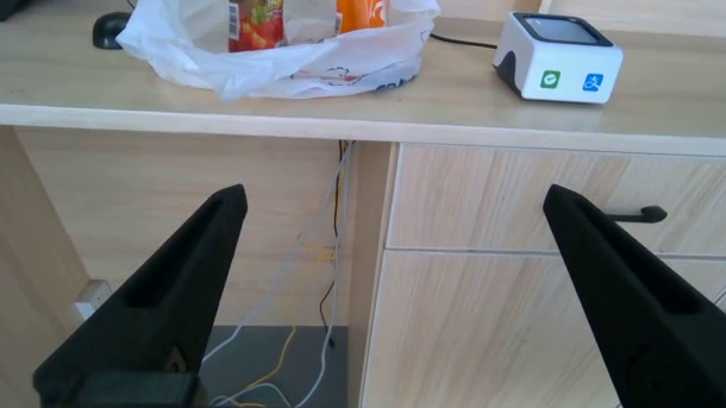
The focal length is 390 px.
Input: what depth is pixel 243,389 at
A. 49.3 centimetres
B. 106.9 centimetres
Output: B
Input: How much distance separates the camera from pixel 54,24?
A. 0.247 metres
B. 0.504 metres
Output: B
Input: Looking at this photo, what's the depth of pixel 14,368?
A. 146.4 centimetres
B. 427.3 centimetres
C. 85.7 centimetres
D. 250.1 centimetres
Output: C
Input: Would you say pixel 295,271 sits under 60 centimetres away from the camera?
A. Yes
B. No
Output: B
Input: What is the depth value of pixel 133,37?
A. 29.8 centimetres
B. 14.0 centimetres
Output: A
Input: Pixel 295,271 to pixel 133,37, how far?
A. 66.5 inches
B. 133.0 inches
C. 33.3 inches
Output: C
